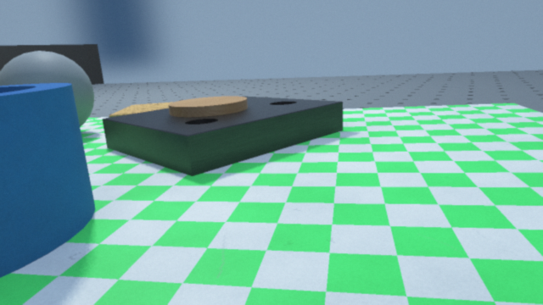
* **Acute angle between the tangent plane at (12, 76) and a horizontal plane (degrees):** 61
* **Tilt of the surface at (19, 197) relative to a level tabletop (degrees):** 90
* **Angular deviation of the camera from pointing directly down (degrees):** 75
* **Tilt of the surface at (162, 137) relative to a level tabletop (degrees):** 90
